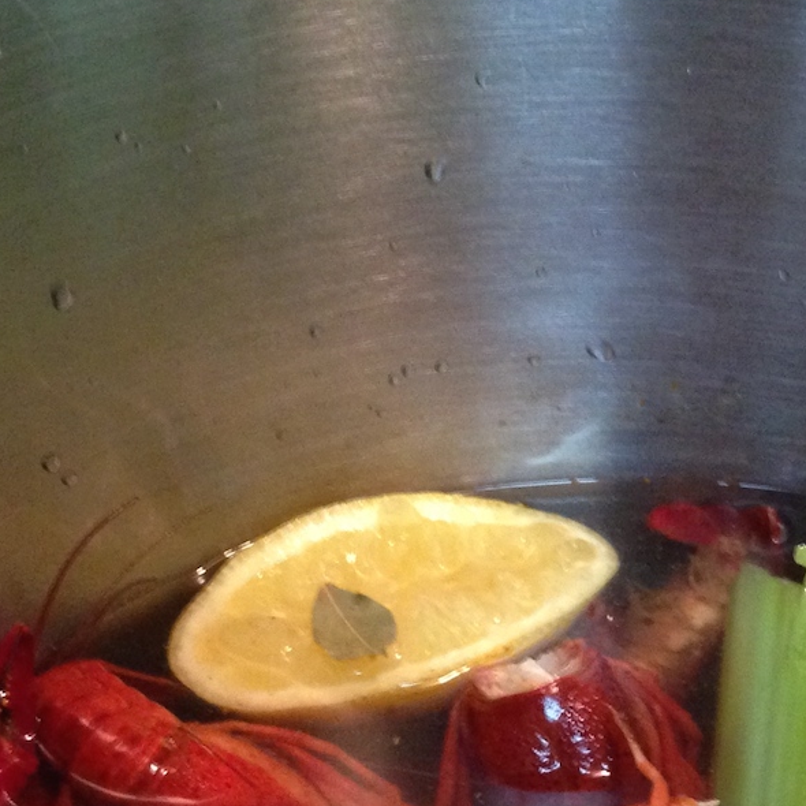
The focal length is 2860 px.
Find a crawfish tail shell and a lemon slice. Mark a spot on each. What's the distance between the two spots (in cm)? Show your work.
Crawfish tail shell: at (156, 772), depth ≈ 43.4 cm
Lemon slice: at (399, 566), depth ≈ 47.9 cm
Offset across the image ≈ 4.7 cm
Depth offset = 47.9 - 43.4 = 4.5 cm
Distance = sqrt(offset across the image^2 + depth offset^2) = sqrt(4.7^2 + 4.5^2) = 6.5 cm
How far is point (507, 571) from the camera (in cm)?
47.9
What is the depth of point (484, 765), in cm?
44.5
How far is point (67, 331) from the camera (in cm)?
45.2
